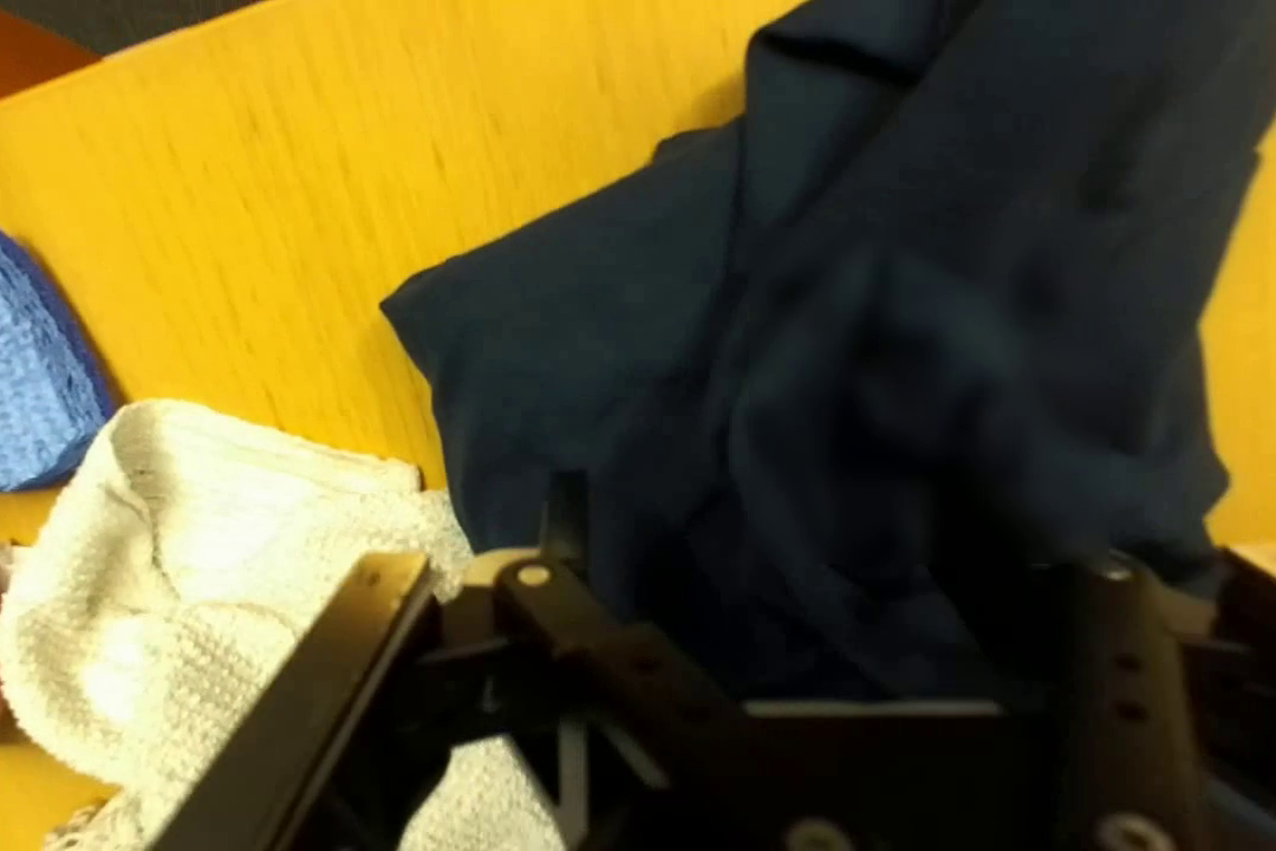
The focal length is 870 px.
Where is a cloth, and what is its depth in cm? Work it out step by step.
Position in the image: (214, 524)
Edges: (18, 722), (344, 452)
Size in pixels = √((344 − 18)² + (722 − 452)²) = 423 px
Actual size ≈ 11.9 cm
Distance from the camera = focal length × actual size ÷ size in pixels = 870 × 11.9 ÷ 423 = 24.5 cm
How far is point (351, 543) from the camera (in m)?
0.241
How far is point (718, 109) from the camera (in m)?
0.211
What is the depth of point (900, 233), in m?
0.183
